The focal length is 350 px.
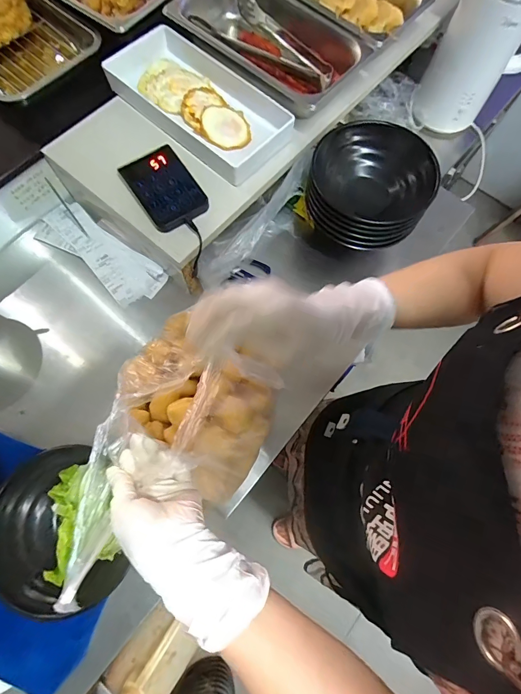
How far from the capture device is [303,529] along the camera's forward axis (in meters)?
0.838

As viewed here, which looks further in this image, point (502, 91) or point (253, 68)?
point (502, 91)

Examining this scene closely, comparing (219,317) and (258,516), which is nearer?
(219,317)

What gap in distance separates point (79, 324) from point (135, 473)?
52.3cm

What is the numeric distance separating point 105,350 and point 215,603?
63.2 cm

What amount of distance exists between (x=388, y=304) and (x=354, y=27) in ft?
1.764

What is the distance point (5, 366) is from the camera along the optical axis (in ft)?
2.193

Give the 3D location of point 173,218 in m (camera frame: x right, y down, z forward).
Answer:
(-0.128, -0.189, 0.512)

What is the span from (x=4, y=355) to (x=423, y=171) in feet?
2.625

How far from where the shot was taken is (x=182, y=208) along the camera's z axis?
51.2cm

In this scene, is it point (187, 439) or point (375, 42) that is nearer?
point (187, 439)

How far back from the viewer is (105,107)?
1.918 ft

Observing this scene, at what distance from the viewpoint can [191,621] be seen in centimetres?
26.4

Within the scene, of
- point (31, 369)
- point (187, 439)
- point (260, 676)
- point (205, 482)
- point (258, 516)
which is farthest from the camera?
point (258, 516)

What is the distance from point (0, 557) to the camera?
43.2 centimetres

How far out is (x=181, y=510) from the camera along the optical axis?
30.0 cm

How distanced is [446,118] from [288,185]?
20.57 inches

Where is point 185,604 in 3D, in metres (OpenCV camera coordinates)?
(-0.057, 0.197, 0.266)

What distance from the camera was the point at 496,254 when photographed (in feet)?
1.150

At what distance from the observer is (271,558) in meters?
1.185

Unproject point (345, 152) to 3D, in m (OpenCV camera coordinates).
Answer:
(0.139, -0.318, 0.569)

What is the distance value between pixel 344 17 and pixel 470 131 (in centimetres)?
42.3

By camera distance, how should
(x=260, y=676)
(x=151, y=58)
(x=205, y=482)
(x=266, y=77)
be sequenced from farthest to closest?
(x=151, y=58)
(x=266, y=77)
(x=205, y=482)
(x=260, y=676)
